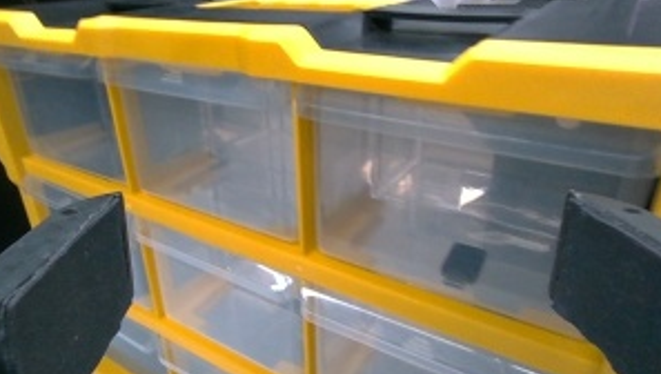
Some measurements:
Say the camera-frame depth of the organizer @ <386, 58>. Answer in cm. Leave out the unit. 16.2
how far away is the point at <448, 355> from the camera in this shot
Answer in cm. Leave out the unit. 19.2
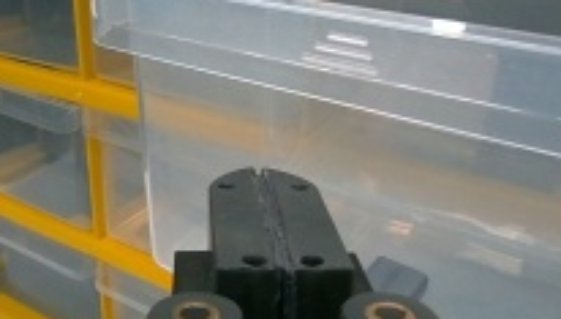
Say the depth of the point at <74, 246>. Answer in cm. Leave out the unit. 33.6
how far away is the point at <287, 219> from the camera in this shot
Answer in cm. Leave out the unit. 9.9
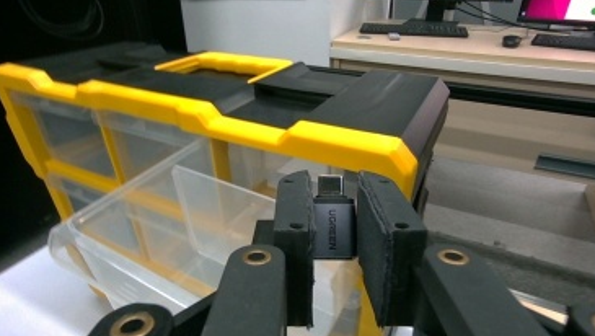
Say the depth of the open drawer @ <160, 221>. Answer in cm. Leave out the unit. 21.8
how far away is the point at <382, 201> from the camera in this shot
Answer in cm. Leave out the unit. 8.7
